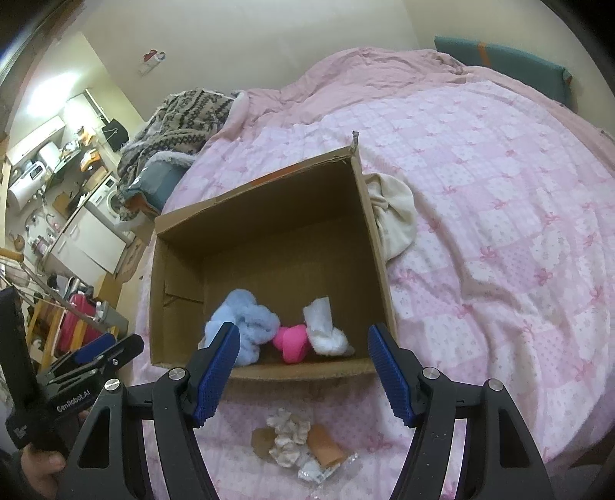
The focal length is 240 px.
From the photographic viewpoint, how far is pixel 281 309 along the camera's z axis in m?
0.297

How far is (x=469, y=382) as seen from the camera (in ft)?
0.548

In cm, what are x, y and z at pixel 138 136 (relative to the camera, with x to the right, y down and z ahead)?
(-88.1, -68.6, 87.0)

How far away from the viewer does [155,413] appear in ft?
0.172

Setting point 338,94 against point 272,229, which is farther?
point 338,94

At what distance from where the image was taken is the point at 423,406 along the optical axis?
0.202 ft

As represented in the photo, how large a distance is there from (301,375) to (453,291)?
0.204 meters

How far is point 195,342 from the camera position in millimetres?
318

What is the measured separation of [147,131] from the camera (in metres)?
0.854

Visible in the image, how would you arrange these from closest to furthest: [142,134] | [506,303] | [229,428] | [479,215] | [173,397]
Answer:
[173,397] < [506,303] < [229,428] < [479,215] < [142,134]

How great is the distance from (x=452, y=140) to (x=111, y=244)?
3.072 metres

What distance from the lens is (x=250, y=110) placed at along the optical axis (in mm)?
924

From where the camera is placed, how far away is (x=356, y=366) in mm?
172

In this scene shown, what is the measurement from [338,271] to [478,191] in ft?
0.857

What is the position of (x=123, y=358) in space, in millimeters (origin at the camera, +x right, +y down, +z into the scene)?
(-149, 75, 140)

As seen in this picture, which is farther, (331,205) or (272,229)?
(272,229)

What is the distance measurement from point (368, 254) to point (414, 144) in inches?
12.58

